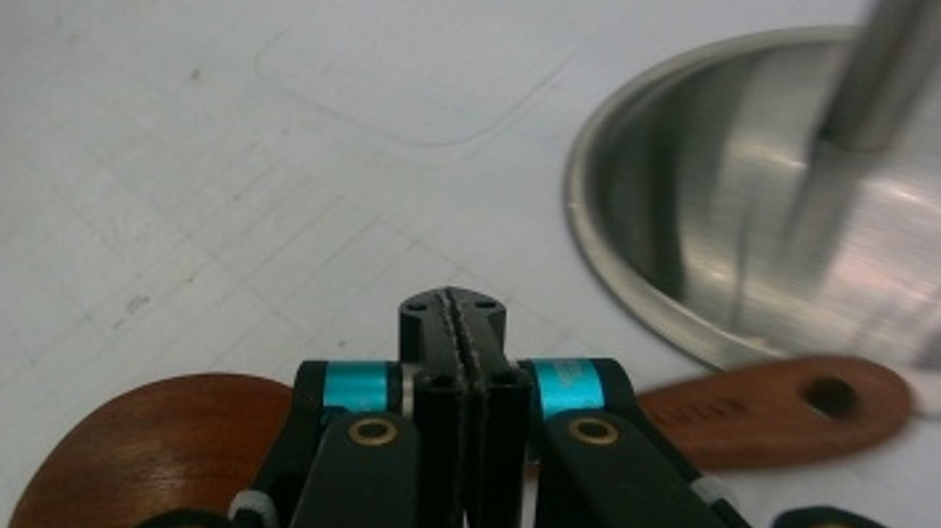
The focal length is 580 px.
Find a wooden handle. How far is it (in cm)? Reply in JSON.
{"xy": [801, 409], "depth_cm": 12.8}
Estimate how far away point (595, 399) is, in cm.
7.3
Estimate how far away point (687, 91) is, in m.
0.198
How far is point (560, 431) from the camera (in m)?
0.066
